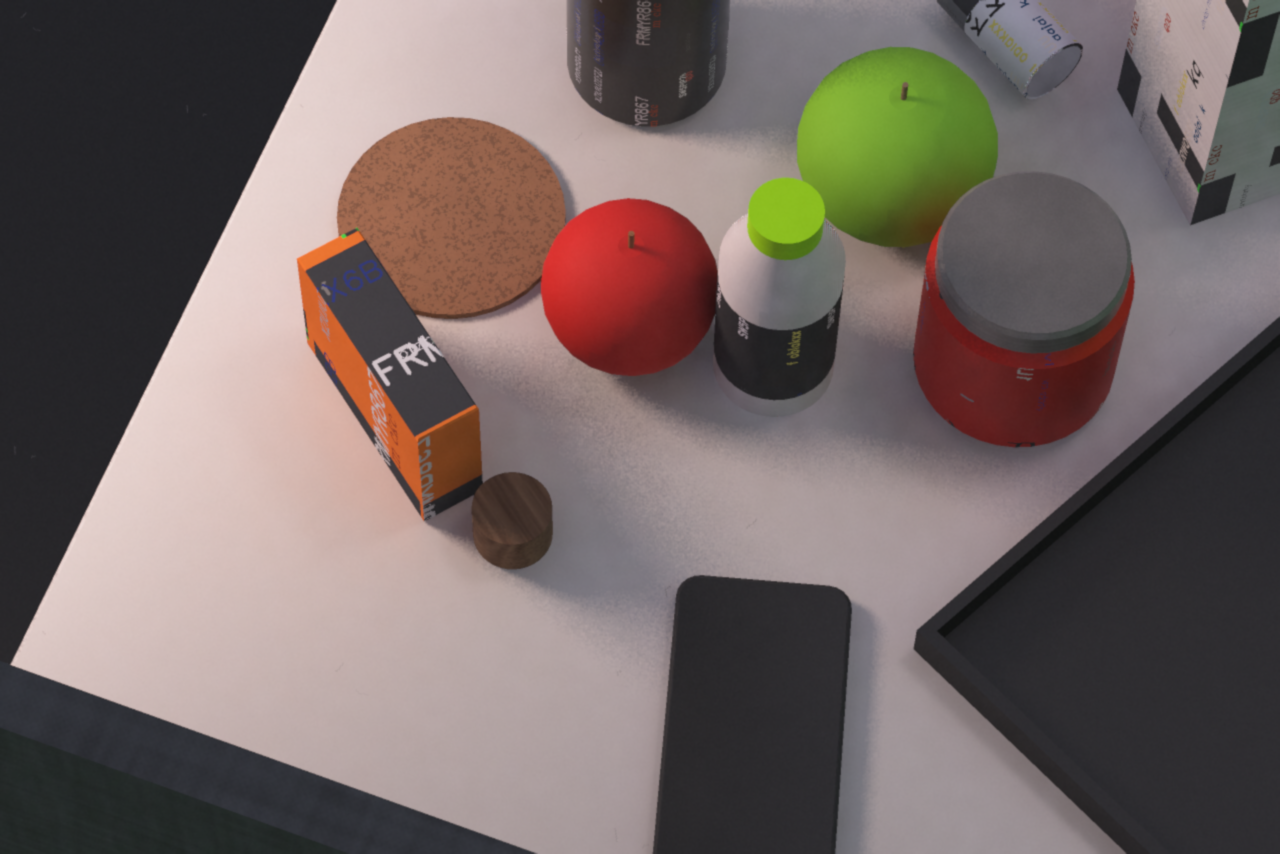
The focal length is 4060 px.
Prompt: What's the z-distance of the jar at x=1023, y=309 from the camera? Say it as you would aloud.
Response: One hundred sixty centimetres

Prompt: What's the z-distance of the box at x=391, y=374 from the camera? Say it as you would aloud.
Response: One hundred sixty-one centimetres

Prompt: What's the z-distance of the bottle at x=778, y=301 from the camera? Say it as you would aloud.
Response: One hundred sixty centimetres

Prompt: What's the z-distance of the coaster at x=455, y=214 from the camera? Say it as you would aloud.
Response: One hundred seventy-two centimetres

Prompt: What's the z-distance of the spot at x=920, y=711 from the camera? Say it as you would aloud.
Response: One hundred sixty-two centimetres

